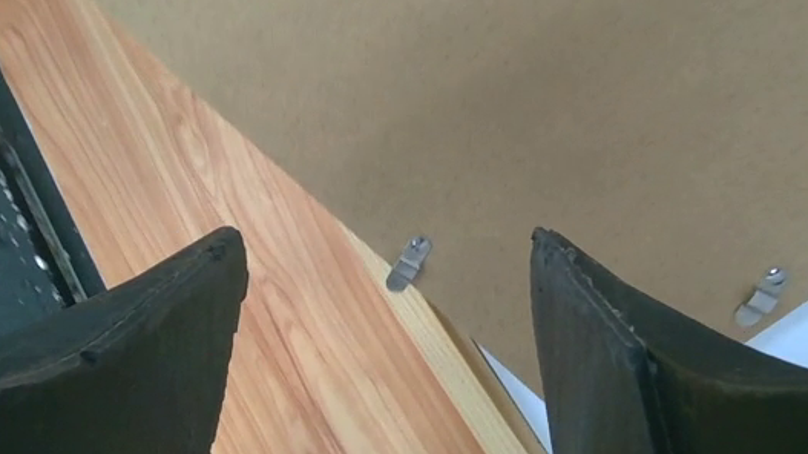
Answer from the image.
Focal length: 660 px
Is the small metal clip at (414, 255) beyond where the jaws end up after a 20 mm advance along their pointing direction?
Yes
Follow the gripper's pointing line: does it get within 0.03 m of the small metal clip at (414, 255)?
No
